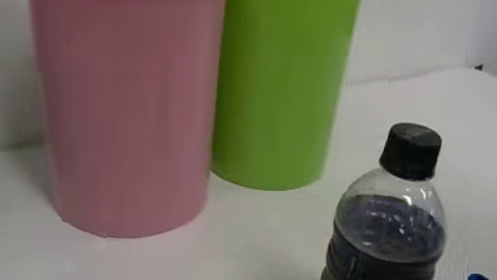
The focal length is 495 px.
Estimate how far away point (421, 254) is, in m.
0.281
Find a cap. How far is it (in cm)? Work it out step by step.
Location: (412, 148)
Endpoints: (385, 143), (437, 160)
Size in pixels = sqrt((437 - 385)**2 + (160 - 143)**2) = 55 px
Physical size ~ 3.0 cm
Distance = focal length * physical size / size in pixels = 495 * 3.0 / 55 = 27.0 cm
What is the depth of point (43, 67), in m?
0.388
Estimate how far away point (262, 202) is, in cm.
52.1
